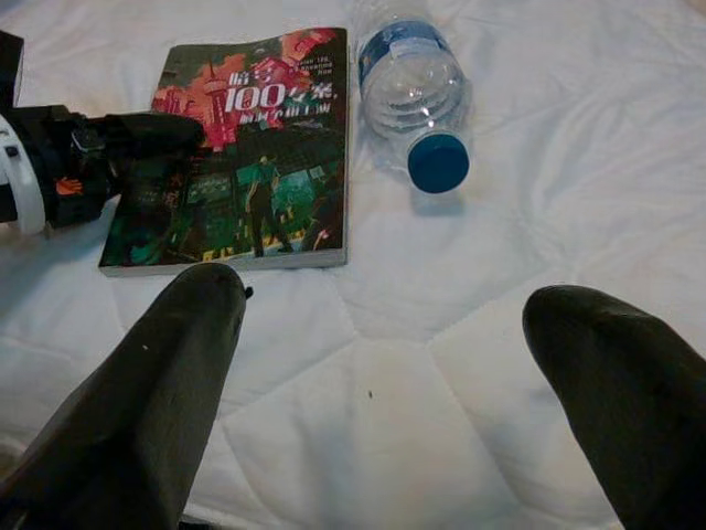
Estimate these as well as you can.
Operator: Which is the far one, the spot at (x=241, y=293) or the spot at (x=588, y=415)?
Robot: the spot at (x=241, y=293)
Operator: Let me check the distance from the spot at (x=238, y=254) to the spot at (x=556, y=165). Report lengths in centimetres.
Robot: around 20.2 cm
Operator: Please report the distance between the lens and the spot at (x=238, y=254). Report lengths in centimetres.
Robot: around 25.8 cm
